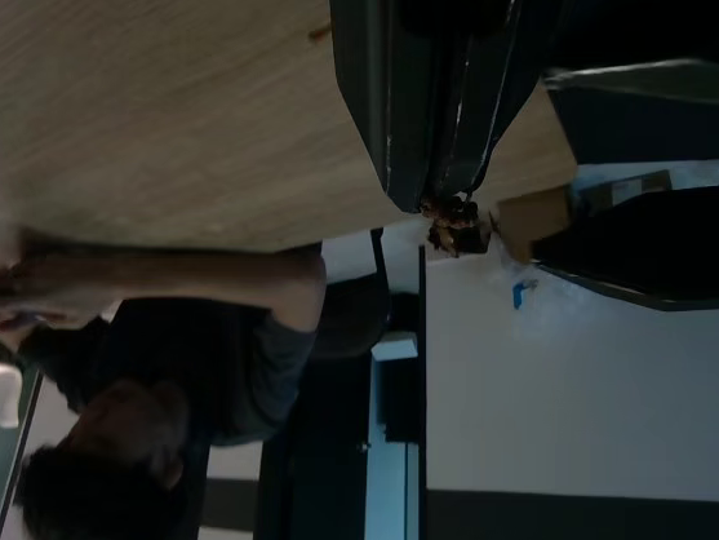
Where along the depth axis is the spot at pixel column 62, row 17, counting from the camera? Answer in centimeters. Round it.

About 29 cm.

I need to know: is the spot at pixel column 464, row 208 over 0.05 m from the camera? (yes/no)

Yes.

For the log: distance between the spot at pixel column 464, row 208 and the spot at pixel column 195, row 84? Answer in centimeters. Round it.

About 30 cm.

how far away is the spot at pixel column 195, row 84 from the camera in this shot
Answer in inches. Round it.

About 13 in.

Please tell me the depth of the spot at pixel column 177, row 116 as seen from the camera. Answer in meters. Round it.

About 0.37 m.

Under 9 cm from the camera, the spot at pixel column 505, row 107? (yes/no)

Yes.

